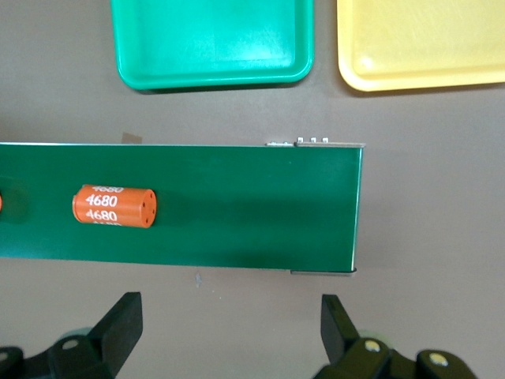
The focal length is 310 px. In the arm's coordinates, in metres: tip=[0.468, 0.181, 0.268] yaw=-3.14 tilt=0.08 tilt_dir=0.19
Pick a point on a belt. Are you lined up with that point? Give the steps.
Belt: at (237, 204)
Where the gripper would land: (257, 218)
Gap right in the picture: about -0.023 m
Gap up in the picture: about 0.016 m
Picture right, in the arm's axes = (cos(yaw), sin(yaw)) = (cos(-3.14), sin(-3.14)) = (-1.000, -0.002)
Picture up, in the arm's axes = (-sin(yaw), cos(yaw)) = (0.002, -1.000)
Move = gap right * picture right + gap up * picture up = -0.023 * (-1.000, -0.002) + 0.016 * (0.002, -1.000) = (0.023, -0.016) m
Target = tip + move = (0.468, 0.181) + (0.023, -0.016) = (0.491, 0.165) m
Distance to move = sqrt(0.023^2 + (-0.016)^2) = 0.028 m
Lined up (within 0.02 m)? 0.028 >= 0.02, so no
